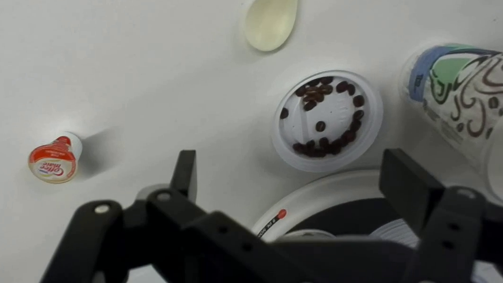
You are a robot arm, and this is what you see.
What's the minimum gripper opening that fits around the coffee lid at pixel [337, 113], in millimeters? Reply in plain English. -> To fit around the coffee lid at pixel [337, 113], the fingers should spread 95 mm.
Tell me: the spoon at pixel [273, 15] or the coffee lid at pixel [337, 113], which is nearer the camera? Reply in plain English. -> Of the spoon at pixel [273, 15] and the coffee lid at pixel [337, 113], the camera is closer to the spoon.
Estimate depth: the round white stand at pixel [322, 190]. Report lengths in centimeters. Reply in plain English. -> Measured from the camera, the round white stand at pixel [322, 190] is 30.8 cm away.
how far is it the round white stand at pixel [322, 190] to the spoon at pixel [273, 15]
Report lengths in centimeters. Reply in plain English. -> A straight line from the round white stand at pixel [322, 190] to the spoon at pixel [273, 15] would be 16.0 cm long.
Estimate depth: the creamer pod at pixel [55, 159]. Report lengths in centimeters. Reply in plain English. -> Relative to the camera, the creamer pod at pixel [55, 159] sits at a depth of 25.3 cm.
